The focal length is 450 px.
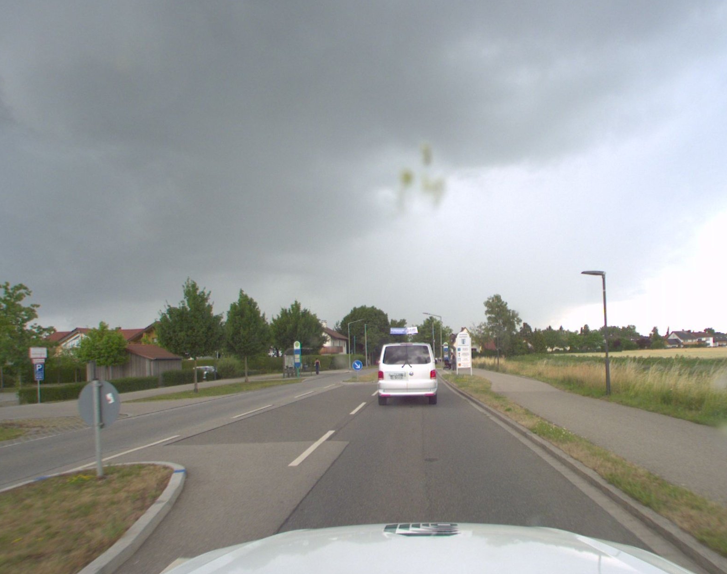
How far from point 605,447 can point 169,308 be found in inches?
1002

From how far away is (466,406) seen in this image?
1284 centimetres

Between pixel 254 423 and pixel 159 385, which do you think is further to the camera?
pixel 159 385

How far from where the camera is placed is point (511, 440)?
7.43 m

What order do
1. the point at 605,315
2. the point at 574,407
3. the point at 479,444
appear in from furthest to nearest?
the point at 605,315 → the point at 574,407 → the point at 479,444

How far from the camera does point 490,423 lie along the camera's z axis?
9.41 meters

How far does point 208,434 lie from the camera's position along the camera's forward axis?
30.8ft

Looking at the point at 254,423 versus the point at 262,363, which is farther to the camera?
the point at 262,363

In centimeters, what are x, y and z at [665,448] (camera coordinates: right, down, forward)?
(467, 243, 619)

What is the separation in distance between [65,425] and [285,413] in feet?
21.0

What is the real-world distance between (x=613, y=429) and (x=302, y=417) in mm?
7353

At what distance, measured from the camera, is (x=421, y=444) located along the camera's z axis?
7.33 meters

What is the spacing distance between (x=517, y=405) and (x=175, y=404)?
512 inches

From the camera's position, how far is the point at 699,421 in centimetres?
830

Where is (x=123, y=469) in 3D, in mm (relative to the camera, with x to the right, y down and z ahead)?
(-3081, 2360, 5960)

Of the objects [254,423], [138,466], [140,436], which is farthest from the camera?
[254,423]

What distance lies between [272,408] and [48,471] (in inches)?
294

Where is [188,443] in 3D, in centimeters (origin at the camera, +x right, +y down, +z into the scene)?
(-317, 286, 836)

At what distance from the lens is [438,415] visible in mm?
11108

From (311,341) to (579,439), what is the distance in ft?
126

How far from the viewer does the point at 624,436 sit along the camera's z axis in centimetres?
723

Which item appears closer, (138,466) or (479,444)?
(138,466)

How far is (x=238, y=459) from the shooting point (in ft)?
21.9
